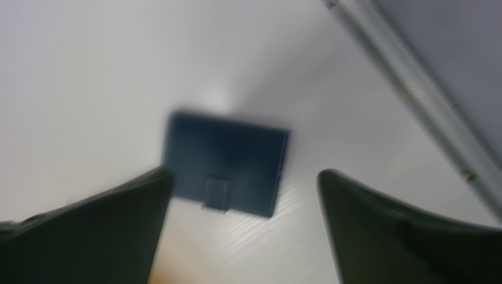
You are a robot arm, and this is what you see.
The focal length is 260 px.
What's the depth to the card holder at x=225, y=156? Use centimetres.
21.9
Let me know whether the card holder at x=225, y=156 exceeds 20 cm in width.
No
